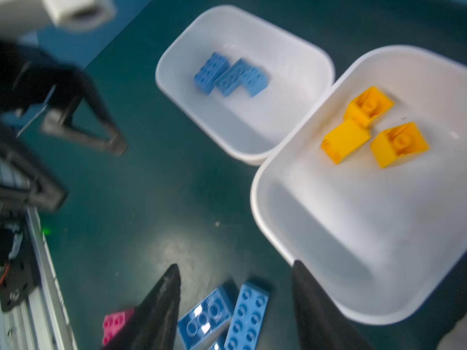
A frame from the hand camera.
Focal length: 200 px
(1) A stop to keep the pink lego near (114, 321) from being shoved away by the gripper should go on which side of the pink lego near (114, 321), right or left, in the camera's view?
Solution: Left
(2) Counting objects from the left edge of the photo, would the pink lego near (114, 321) be counted before the blue lego near (242, 336)?
Solution: Yes
(3) Copying the photo's arrangement of the blue lego near (242, 336) and the yellow brick near (346, 139) onto a shelf, which side would the blue lego near (242, 336) occupy, left or right?
Solution: Left
